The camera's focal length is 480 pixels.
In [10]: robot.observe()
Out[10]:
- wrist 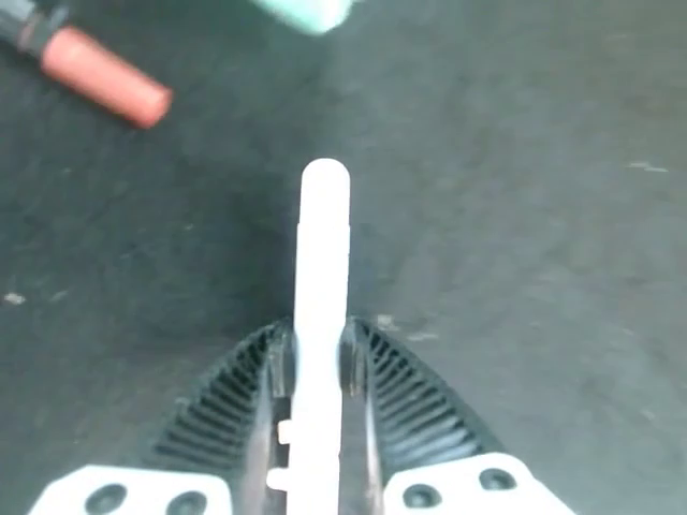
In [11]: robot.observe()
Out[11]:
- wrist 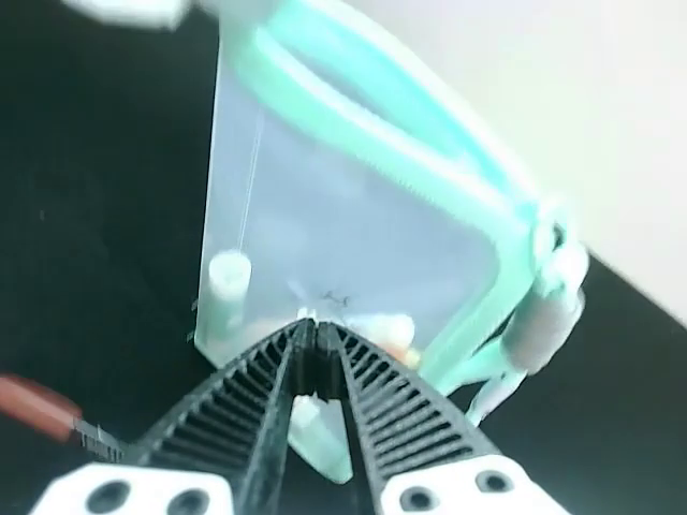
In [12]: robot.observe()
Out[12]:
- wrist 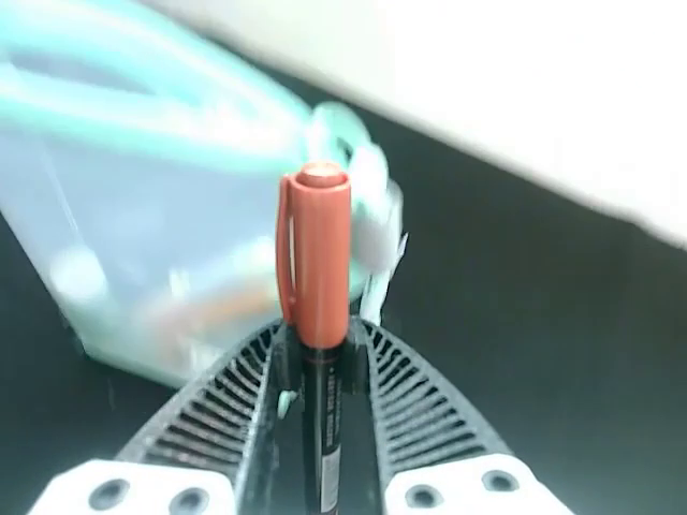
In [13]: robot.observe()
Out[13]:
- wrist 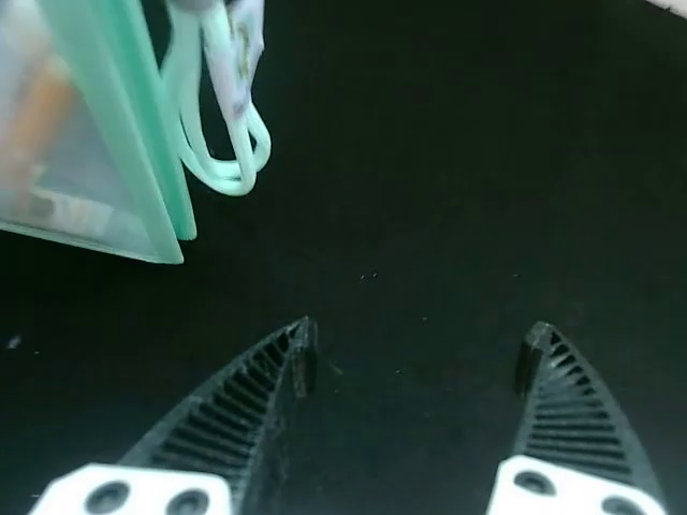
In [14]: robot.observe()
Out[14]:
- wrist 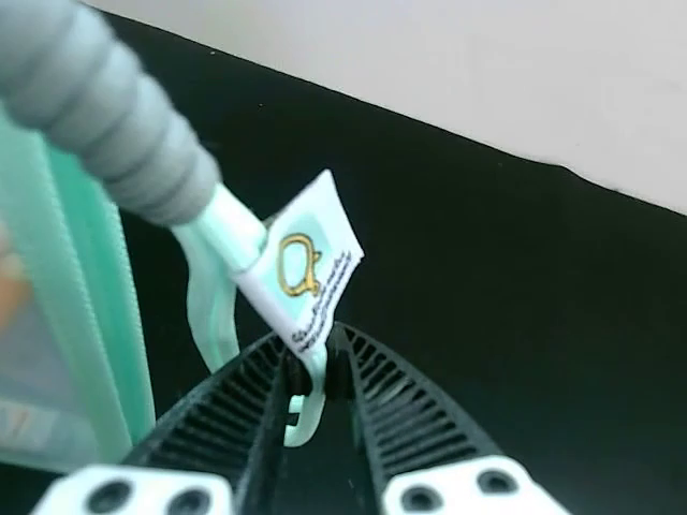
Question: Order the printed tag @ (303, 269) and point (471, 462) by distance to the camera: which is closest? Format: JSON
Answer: {"estimate": "point (471, 462)"}

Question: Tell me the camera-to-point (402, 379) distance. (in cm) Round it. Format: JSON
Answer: {"estimate_cm": 11}

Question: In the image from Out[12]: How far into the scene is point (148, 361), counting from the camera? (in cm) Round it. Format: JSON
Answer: {"estimate_cm": 27}

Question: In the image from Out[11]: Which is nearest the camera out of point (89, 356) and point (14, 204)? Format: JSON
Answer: {"estimate": "point (89, 356)"}

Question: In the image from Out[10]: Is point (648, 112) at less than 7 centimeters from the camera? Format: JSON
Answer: {"estimate": false}

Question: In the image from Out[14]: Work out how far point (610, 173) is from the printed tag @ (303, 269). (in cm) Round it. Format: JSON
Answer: {"estimate_cm": 34}

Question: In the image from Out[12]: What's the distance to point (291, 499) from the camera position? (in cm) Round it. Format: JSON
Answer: {"estimate_cm": 27}

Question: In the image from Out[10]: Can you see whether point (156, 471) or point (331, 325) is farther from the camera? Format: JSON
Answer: {"estimate": "point (331, 325)"}

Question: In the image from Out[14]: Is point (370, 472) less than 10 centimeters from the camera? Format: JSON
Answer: {"estimate": true}

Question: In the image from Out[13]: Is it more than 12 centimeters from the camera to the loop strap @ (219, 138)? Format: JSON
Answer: {"estimate": true}

